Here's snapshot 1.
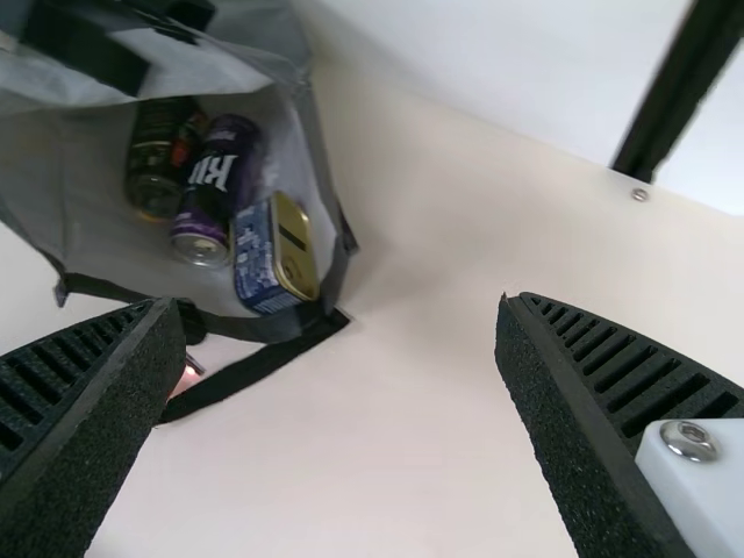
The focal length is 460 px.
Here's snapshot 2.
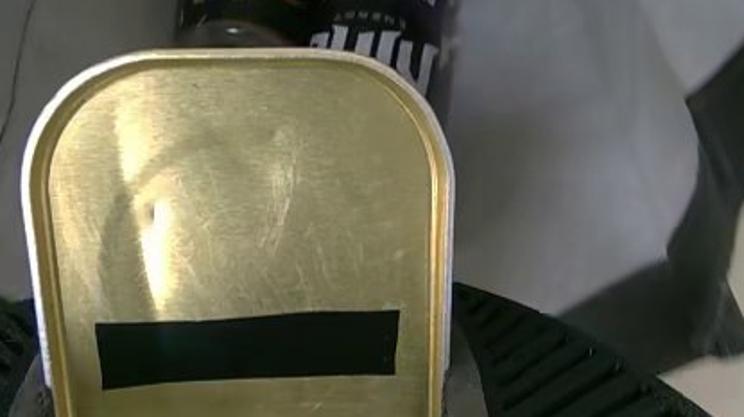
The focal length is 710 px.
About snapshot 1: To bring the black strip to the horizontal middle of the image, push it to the left.
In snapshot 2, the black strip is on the left.
